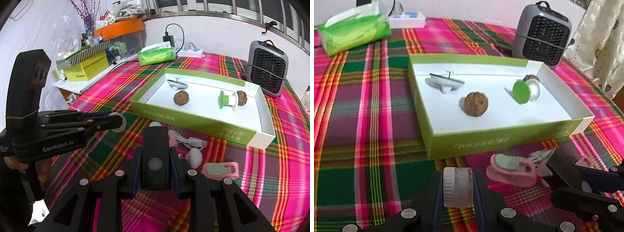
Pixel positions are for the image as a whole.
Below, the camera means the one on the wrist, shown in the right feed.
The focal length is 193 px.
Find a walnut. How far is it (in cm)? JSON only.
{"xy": [476, 103], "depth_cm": 21.3}
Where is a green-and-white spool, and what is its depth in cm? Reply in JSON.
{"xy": [523, 91], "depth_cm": 25.2}
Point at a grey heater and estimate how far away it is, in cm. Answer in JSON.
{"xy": [544, 34], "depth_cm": 32.3}
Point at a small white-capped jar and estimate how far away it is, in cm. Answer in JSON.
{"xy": [457, 194], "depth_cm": 11.0}
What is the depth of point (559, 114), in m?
0.275
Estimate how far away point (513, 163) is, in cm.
16.4
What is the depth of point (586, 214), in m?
0.099
